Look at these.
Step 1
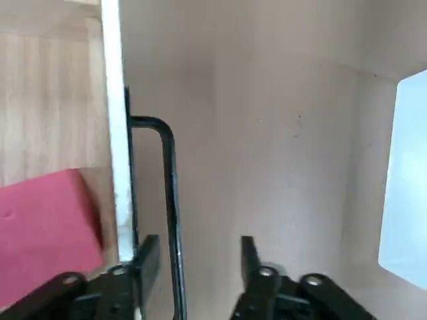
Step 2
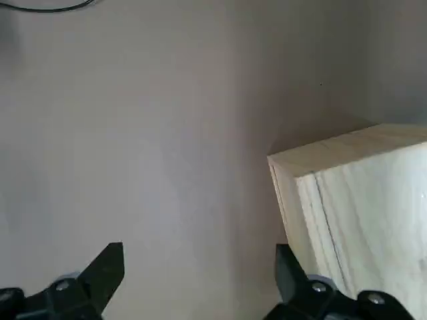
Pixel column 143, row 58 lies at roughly 0.537 m from the camera.
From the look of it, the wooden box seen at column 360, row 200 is 0.380 m from the camera.
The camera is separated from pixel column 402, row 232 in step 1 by 0.369 m.
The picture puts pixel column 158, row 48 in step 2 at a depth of 0.533 m.
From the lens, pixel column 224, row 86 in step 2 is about 0.546 m away.
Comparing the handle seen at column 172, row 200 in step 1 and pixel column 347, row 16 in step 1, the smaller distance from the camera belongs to the handle seen at column 172, row 200 in step 1.
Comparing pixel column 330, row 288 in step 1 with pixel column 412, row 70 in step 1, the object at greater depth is pixel column 412, row 70 in step 1.
